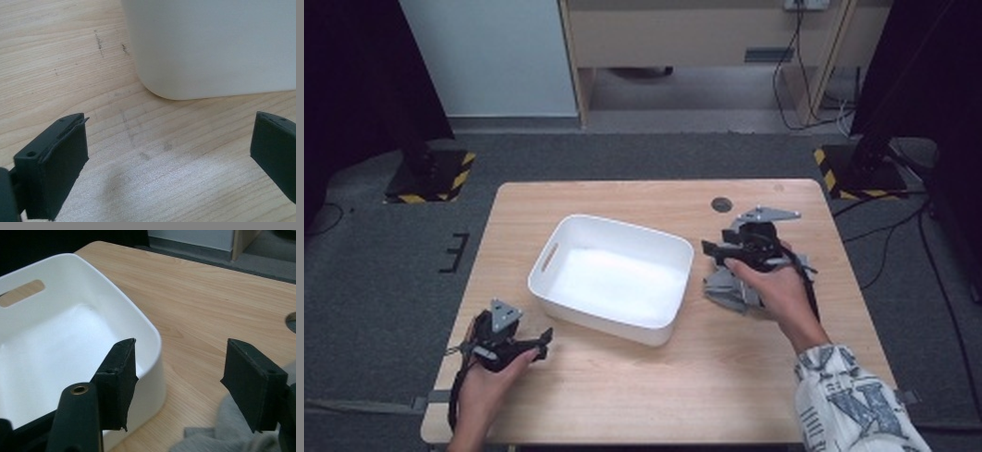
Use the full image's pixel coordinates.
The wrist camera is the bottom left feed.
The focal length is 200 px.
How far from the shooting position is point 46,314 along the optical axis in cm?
36.2

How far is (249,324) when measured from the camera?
27.8cm

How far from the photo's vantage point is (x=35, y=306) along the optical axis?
0.34m

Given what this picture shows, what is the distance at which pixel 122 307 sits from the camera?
242 millimetres

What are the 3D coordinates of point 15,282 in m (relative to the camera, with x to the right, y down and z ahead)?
(-0.197, -0.087, 0.312)

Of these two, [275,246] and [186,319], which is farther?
[275,246]

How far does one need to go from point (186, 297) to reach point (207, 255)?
1.37m

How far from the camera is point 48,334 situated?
0.35m

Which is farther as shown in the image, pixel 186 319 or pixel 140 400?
pixel 186 319

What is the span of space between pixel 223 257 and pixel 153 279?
128.4 cm

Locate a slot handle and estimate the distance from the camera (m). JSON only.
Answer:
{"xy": [19, 293], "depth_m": 0.462}

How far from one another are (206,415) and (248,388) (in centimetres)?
14.9

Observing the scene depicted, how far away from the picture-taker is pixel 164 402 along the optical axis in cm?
23.0

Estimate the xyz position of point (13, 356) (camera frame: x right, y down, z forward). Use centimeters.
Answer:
(-21.3, 2.4, 33.3)

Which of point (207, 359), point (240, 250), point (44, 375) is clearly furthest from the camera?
point (240, 250)

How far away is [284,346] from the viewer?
244 millimetres

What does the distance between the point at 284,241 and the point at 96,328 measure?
1.75 metres

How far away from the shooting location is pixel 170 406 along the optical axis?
8.89 inches
